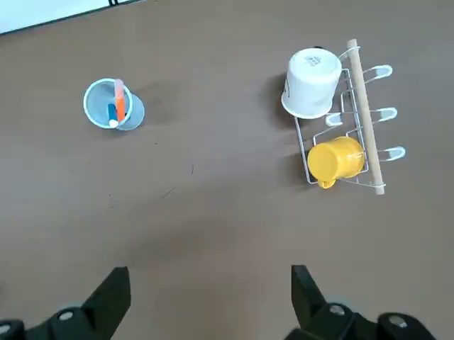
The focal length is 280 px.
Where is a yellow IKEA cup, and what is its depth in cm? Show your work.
Position in the image: (335, 159)
Edge pixels: (327, 141), (344, 177)
Apparent size = √((344 - 327)² + (177 - 141)²) = 40 px
True size ≈ 6.7 cm
Depth = focal length × true size / apparent size = 280 × 6.7 / 40 = 46.9 cm
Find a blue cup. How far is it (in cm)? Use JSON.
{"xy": [100, 93], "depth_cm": 52.6}
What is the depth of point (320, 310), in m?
0.098
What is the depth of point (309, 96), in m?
0.456
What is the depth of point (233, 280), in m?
0.625
